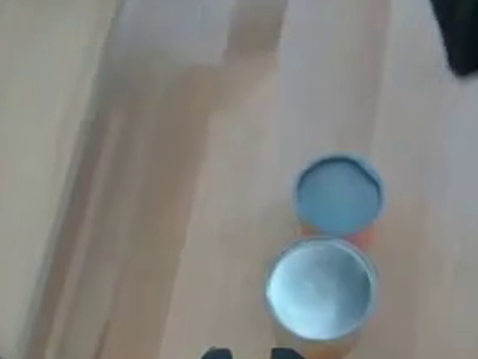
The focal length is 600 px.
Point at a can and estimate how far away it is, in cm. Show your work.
Position in the image: (320, 287)
Opposite edges: (273, 269), (365, 321)
Span in the image = √((365 − 273)² + (321 − 269)²) = 106 px
Actual span ≈ 6.4 cm
Depth = focal length × actual span ÷ span in the image = 600 × 6.4 ÷ 106 = 36.2 cm
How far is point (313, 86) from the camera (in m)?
0.531
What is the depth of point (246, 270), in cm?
49.2
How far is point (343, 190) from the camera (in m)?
0.444
